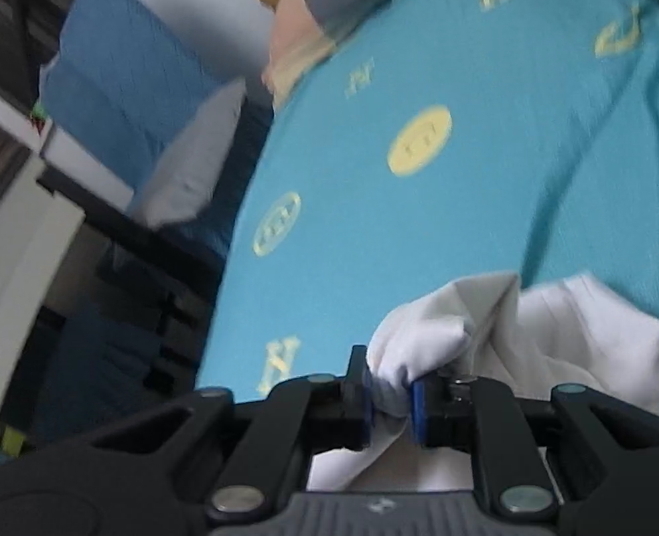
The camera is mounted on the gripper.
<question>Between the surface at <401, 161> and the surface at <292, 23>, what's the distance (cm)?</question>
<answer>About 47.0 cm</answer>
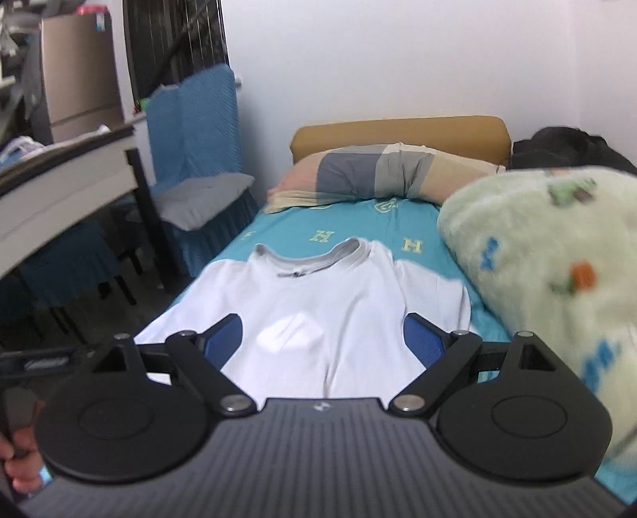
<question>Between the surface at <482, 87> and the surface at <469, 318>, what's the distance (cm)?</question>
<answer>About 96.3 cm</answer>
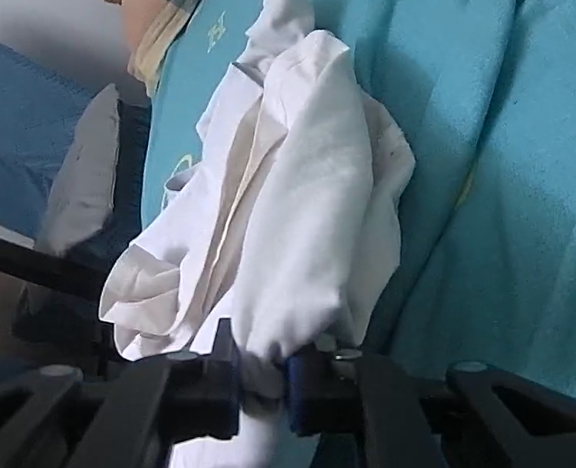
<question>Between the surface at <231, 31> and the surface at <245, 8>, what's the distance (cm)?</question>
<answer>About 3.2 cm</answer>
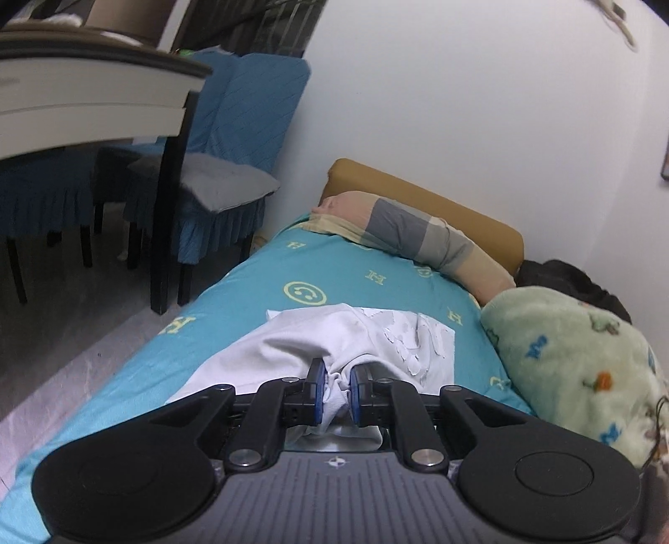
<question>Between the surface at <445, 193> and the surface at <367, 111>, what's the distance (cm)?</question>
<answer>About 46.7 cm</answer>
